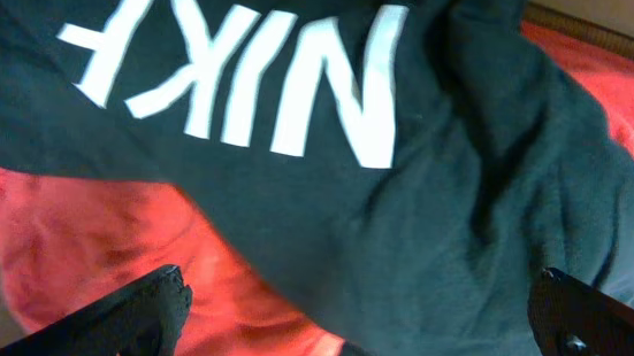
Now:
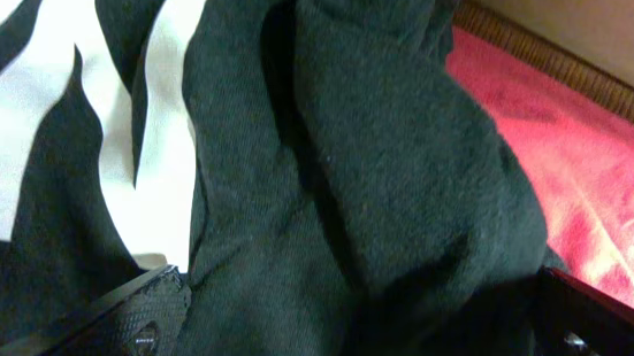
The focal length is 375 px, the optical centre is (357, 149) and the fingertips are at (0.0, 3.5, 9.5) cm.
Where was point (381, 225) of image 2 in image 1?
[501, 115]
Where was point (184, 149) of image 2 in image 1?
[388, 96]
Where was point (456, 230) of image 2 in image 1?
[538, 109]
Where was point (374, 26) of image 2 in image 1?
[488, 20]
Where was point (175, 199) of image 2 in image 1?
[384, 123]
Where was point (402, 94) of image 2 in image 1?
[505, 50]
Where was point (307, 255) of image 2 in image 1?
[459, 145]
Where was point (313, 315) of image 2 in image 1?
[464, 178]
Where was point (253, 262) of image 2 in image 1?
[429, 154]
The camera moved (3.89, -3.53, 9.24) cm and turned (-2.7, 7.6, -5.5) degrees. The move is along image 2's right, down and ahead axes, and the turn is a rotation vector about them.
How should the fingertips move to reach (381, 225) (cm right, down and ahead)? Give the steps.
Same point in image 1: (501, 115)
Lens distortion: small
Corrected for the turn = (501, 115) rotated by (2.7, -7.6, 5.5) degrees = (450, 110)
Disparity in y = 110 - 225 = -115 px
Pixels from centre = 110 - 149 = -39 px
Depth = (focal length * move down - pixels from centre * move ahead) / disparity = (375 * (-3.53) - (-39) * 9.24) / (-115) = (-1323.75 - (-360.36)) / (-115) = -963.39 / (-115) = 8.4 cm
Right of the camera = (x - centre x) * depth / focal length = (381 - 357) * 8.4 / 375 = 0.5 cm
Down from the camera = (y - centre y) * depth / focal length = (225 - 149) * 8.4 / 375 = 1.7 cm
Offset = (right, down, depth) - fingertips = (0.5, 1.7, 8.4) - (0.0, 3.5, 9.5) = (0.5, -1.8, -1.1) cm
Between the fingers? no
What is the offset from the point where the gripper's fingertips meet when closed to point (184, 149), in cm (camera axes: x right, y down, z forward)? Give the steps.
Same point in image 1: (388, 96)
Lens distortion: small
Corrected for the turn = (388, 96) rotated by (2.7, -7.6, 5.5) degrees = (344, 79)
Disparity in x = 344 - 184 = 160 px
Pixels from centre = 344 - 357 = -13 px
Depth = (focal length * move right - pixels from centre * move ahead) / disparity = (375 * 3.89 - (-13) * 9.24) / 160 = (1458.75 - (-120.12)) / 160 = 1578.87 / 160 = 9.9 cm
Right of the camera = (x - centre x) * depth / focal length = (184 - 357) * 9.9 / 375 = -4.6 cm
Down from the camera = (y - centre y) * depth / focal length = (149 - 149) * 9.9 / 375 = 0.0 cm
Offset = (right, down, depth) - fingertips = (-4.6, 0.0, 9.9) - (0.0, 3.5, 9.5) = (-4.6, -3.5, 0.4) cm
Between the fingers? no
